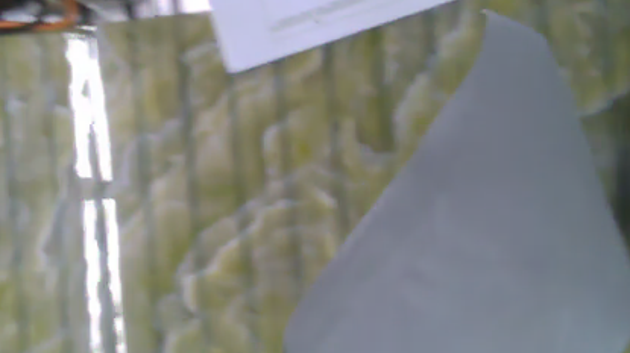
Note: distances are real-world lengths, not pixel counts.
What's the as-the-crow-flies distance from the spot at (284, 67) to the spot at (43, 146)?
8in

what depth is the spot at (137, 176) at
22in

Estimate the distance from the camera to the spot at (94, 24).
22in

